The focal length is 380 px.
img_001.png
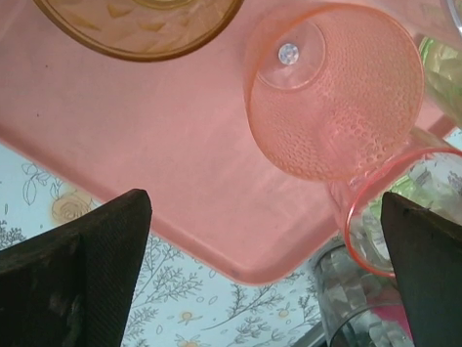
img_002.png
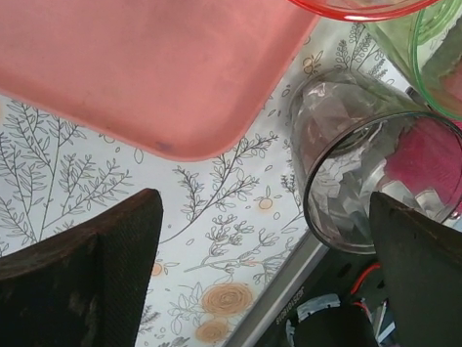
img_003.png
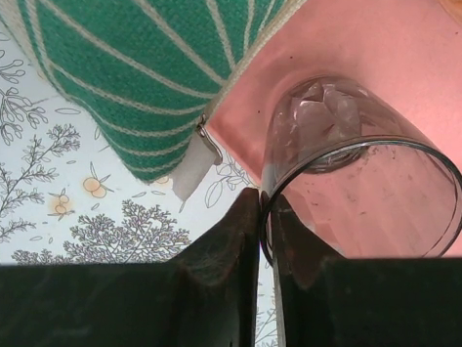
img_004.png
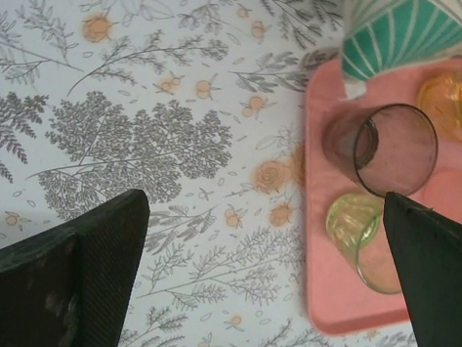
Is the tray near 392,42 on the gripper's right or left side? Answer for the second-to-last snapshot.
right
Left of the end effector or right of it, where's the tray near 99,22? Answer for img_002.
left
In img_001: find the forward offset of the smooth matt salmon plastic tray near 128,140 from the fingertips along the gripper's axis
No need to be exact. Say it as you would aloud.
nine centimetres
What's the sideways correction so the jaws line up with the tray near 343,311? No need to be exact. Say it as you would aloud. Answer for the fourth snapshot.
right eight centimetres
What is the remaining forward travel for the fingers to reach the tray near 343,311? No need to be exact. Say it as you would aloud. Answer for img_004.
four centimetres
